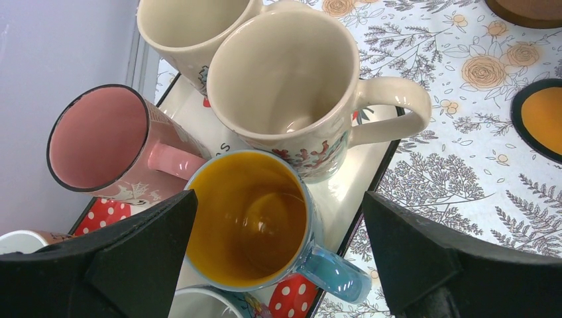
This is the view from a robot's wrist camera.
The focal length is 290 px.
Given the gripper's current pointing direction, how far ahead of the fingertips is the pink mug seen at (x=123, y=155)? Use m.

Still 0.099 m.

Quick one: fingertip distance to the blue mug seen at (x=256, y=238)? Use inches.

approx 5.3 in

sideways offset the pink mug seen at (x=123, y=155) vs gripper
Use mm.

Around 152 mm left.

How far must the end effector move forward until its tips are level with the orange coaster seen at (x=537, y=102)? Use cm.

Around 13.2 cm to go.

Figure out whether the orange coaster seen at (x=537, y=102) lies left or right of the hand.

Confirmed: right.

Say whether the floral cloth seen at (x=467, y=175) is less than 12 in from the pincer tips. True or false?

true

